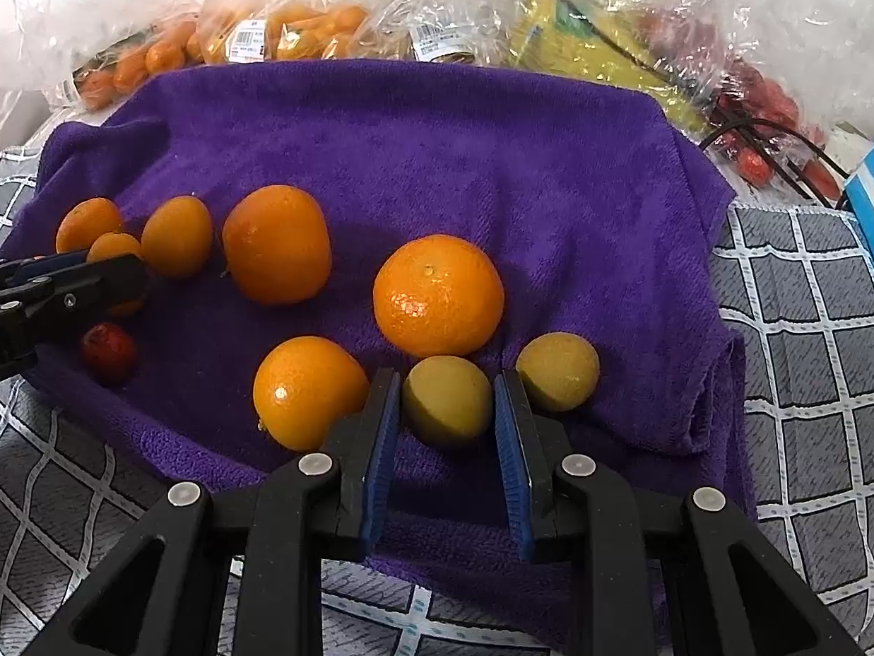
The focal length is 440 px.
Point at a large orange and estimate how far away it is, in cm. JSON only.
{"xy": [437, 293], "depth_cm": 12.4}
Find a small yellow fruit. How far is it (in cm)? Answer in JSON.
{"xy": [178, 232], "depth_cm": 15.3}
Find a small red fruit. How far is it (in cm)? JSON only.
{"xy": [107, 347], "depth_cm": 12.9}
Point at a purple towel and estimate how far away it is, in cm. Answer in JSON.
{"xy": [594, 210], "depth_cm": 18.2}
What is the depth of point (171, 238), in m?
0.152
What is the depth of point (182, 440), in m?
0.097
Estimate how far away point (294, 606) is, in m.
0.044
